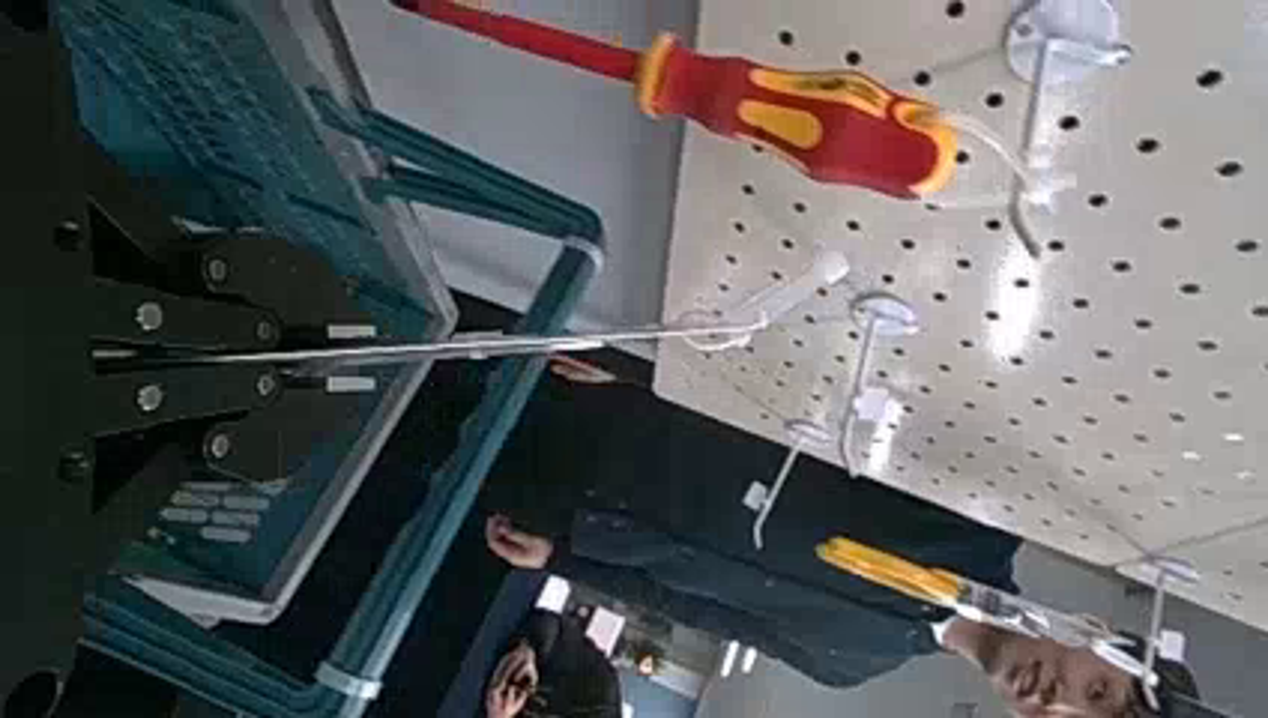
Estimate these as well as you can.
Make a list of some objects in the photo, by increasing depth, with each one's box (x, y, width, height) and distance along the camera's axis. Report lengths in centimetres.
red yellow screwdriver: [395, 0, 562, 197]; 19.4 cm
teal plastic basket: [57, 0, 392, 622]; 28.8 cm
white pegboard: [655, 0, 613, 628]; 36.4 cm
white pegboard hook: [837, 293, 81, 180]; 37.6 cm
yellow handled tool: [816, 538, 150, 69]; 46.3 cm
white pegboard hook: [1142, 556, 57, 156]; 48.1 cm

